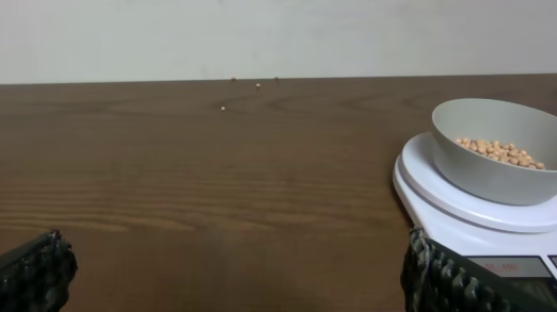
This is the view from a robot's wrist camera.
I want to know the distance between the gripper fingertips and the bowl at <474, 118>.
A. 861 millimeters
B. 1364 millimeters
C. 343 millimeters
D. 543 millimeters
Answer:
C
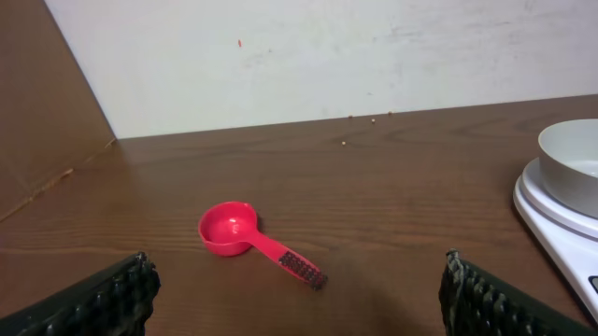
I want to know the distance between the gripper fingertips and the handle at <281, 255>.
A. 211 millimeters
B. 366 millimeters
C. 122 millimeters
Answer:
A
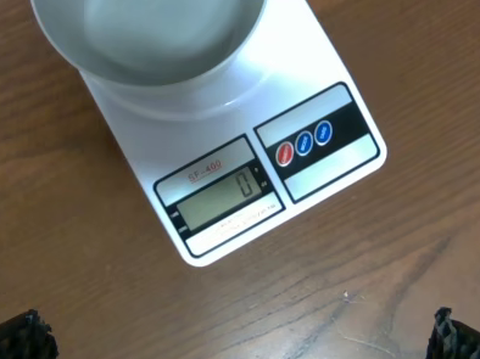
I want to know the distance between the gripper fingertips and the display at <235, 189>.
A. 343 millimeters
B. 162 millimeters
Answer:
B
